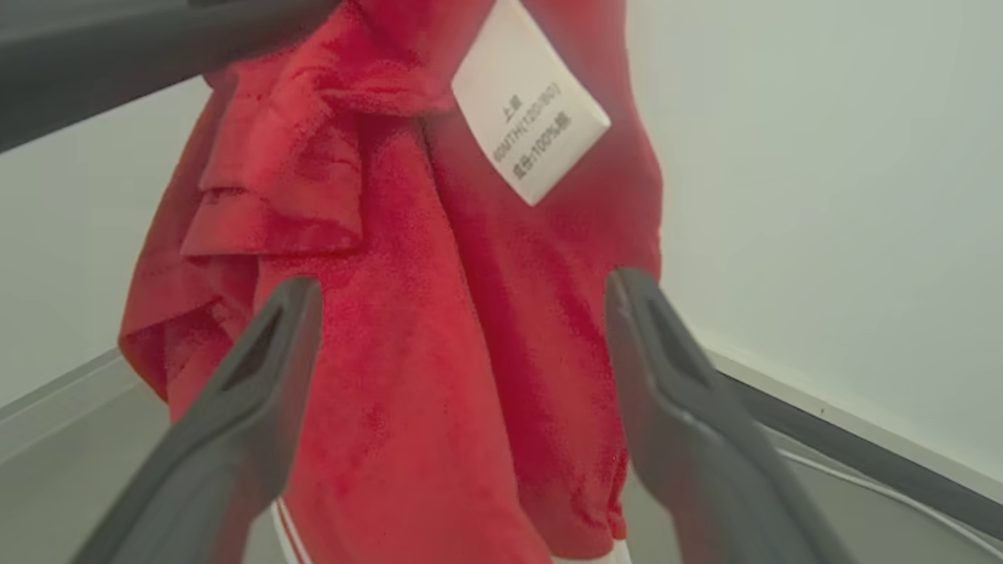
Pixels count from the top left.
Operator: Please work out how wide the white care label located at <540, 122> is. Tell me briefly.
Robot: The white care label located at <540, 122> measures 29 millimetres across.
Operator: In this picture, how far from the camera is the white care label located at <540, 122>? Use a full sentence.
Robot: From the viewpoint of this photo, the white care label located at <540, 122> is 124 millimetres away.
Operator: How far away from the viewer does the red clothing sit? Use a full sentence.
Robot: The z-distance from the camera to the red clothing is 122 millimetres.
